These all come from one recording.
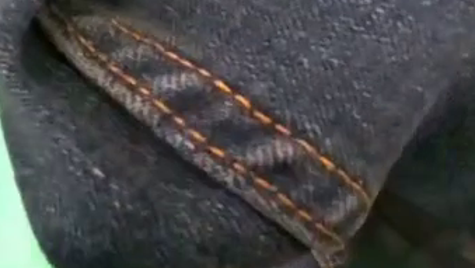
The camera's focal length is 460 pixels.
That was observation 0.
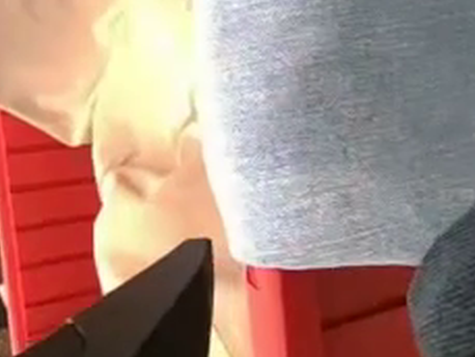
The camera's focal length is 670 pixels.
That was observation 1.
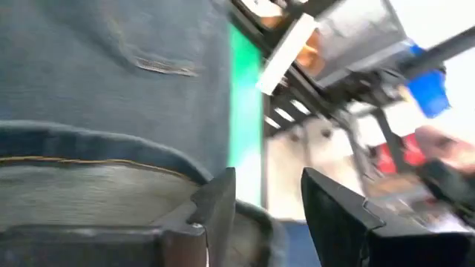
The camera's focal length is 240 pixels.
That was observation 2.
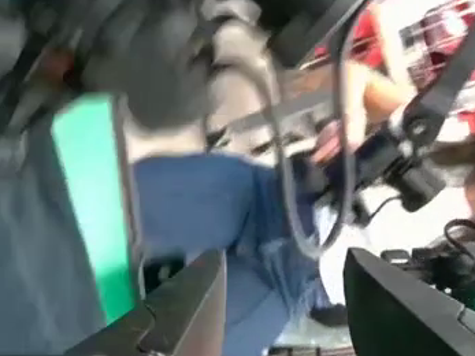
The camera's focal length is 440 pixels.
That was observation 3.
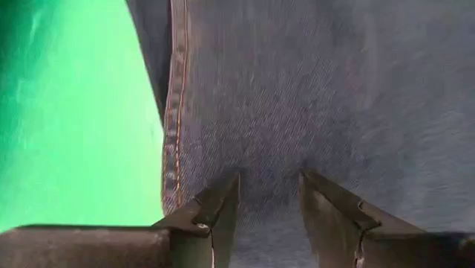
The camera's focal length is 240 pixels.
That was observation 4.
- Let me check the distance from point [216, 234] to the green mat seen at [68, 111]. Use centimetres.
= 15.1
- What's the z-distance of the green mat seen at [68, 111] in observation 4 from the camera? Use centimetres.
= 15.8
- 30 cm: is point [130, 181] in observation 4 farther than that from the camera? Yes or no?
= no
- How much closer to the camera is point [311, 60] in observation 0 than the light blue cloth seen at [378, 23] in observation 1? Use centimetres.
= 10.6
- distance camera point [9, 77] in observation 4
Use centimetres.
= 15.7
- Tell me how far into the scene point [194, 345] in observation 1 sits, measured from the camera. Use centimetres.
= 8.0
